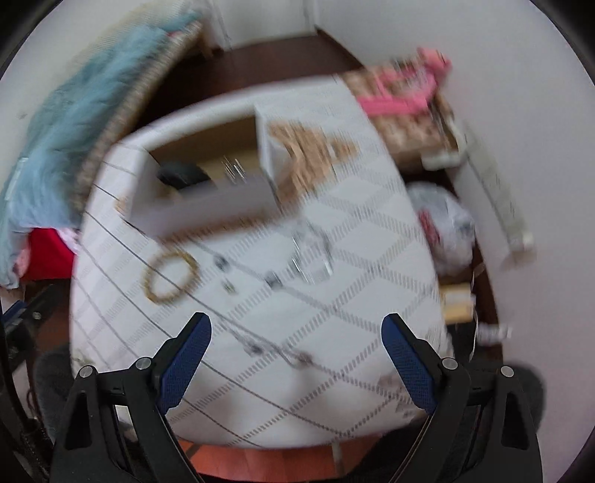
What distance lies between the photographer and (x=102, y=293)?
258 mm

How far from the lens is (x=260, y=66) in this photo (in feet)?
4.007

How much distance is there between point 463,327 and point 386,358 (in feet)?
1.823

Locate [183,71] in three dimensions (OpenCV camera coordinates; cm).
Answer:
(-102.7, -166.5, 141.6)

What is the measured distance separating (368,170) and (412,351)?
0.825 feet

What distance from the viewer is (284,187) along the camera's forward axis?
279 millimetres

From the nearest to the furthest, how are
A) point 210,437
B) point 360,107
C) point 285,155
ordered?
point 210,437 → point 285,155 → point 360,107

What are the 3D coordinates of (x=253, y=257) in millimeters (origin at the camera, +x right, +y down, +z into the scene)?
(-46, 5, 251)

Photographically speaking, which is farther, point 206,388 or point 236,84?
point 236,84

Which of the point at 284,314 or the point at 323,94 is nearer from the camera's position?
the point at 284,314

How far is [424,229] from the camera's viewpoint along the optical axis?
524 mm

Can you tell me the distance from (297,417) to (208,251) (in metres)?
0.211

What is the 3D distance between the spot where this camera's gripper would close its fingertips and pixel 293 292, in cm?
10.4

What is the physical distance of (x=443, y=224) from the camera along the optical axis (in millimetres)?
507

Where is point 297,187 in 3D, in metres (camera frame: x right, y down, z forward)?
(0.002, -0.081, 0.276)

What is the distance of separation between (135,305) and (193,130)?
0.245 metres

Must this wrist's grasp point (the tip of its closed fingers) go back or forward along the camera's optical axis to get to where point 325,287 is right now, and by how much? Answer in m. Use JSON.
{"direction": "forward", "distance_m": 0.102}

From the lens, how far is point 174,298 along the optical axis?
24.4cm

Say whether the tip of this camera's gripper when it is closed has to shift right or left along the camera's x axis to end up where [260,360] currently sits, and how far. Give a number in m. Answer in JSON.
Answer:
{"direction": "left", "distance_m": 0.037}

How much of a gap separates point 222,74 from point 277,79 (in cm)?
49.8

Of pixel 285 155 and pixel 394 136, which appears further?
pixel 394 136

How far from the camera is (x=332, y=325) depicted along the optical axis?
0.714ft

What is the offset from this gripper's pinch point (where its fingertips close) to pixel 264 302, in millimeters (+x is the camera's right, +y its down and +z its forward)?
(-33, 15, 103)

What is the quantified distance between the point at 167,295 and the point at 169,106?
1.586m

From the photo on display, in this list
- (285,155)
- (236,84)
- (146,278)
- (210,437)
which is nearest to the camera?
(210,437)

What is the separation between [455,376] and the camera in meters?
0.057

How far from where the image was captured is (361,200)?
261 millimetres
